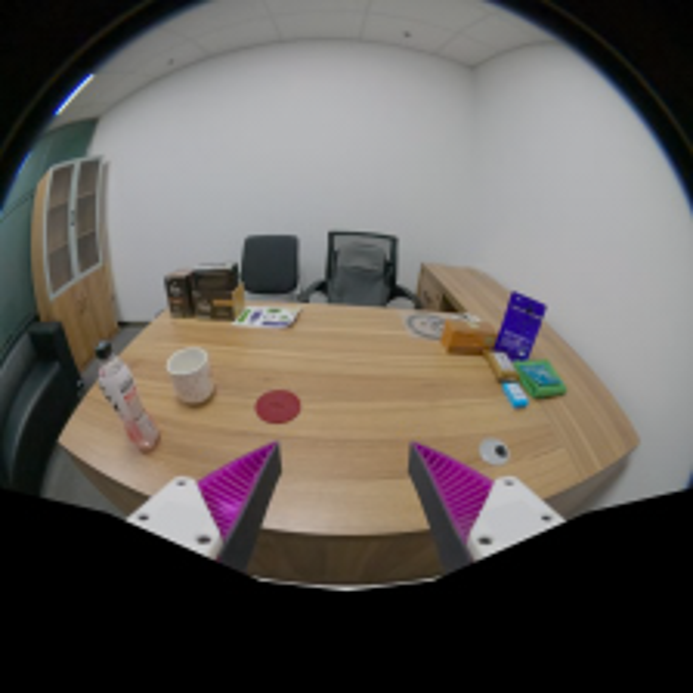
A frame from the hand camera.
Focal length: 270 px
<question>What depth does the camera see the wooden table at pixel (x=372, y=388) at in m?</question>
<answer>Roughly 0.575m.</answer>
<question>I want to know how far the spot at pixel (x=239, y=499) is from the camera. Give it in m.</question>
<answer>Roughly 0.095m.</answer>
<question>Need depth of the white cup from the camera. Give it in m.</question>
<answer>Roughly 0.436m.</answer>
<question>Give a pixel on a round dark-red coaster, and its distance along the optical axis in m.</question>
<answer>(x=279, y=406), 0.503m</answer>
<question>Is the purple box less than 1m from the camera? True or false?</question>
<answer>True.</answer>
<question>Can you tell how far the spot at pixel (x=317, y=261) is from the camera in m?</question>
<answer>Roughly 1.927m.</answer>
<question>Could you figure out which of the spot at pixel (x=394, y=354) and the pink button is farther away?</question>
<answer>I can't find the pink button in this picture.</answer>
